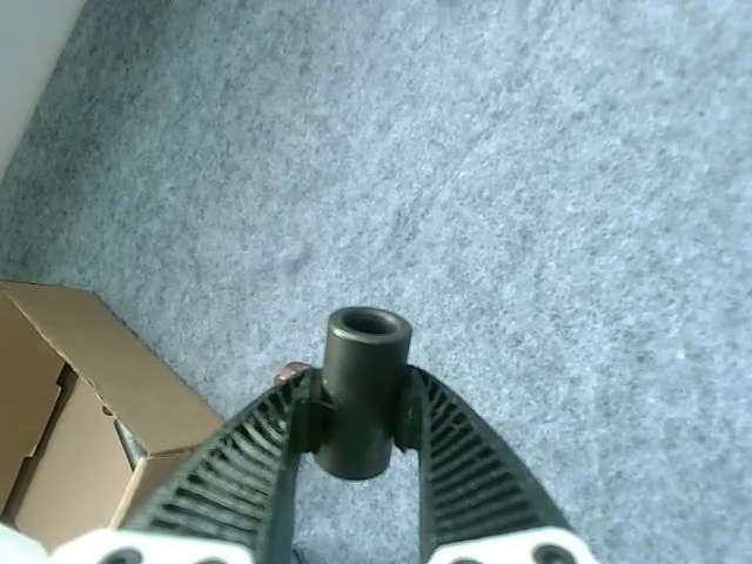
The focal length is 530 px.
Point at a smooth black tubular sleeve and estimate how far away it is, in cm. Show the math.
Pixel: (364, 373)
Edges: (354, 480), (370, 308)
Span in the image = sqrt((370 - 354)**2 + (480 - 308)**2) = 173 px
Physical span ~ 3.9 cm
Distance = focal length * physical span / span in the image = 530 * 3.9 / 173 = 11.9 cm
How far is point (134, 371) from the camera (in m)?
0.253
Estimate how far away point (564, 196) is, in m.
0.188
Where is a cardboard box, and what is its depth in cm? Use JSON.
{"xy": [100, 422], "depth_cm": 29.4}
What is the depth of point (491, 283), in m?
0.197
